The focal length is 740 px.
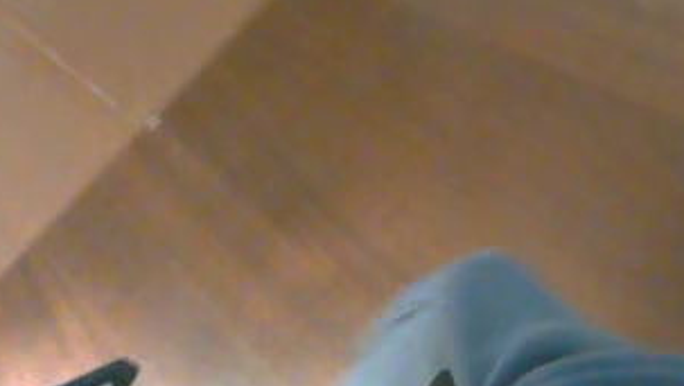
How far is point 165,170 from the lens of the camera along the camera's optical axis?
87.8 cm

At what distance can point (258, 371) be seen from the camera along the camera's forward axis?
65.9 centimetres

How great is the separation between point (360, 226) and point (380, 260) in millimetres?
45

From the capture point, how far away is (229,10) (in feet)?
3.08

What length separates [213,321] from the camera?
71.7 cm

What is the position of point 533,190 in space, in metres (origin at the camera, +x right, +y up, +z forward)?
(0.161, 0.001, 0.599)

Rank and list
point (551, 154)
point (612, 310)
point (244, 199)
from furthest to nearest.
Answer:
1. point (244, 199)
2. point (551, 154)
3. point (612, 310)

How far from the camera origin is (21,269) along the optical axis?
3.002ft

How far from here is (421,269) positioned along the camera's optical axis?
0.62 metres

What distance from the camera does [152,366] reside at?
0.73 metres

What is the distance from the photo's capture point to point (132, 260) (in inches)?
32.42

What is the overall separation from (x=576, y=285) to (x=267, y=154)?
0.38 m

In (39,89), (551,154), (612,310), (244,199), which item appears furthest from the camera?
(39,89)

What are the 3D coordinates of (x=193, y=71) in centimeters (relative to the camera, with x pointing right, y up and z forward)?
(-17.8, 15.2, 94.7)

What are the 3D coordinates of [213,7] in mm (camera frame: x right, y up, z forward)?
(-152, 227, 926)

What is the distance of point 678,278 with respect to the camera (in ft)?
1.62

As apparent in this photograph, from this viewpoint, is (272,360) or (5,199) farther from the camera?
(5,199)

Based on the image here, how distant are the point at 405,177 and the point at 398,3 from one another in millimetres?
243

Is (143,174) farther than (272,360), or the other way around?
(143,174)

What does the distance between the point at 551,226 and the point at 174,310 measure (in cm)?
37.8

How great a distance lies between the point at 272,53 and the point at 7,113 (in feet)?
0.93

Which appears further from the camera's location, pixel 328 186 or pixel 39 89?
pixel 39 89

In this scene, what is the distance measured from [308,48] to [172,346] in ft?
1.16
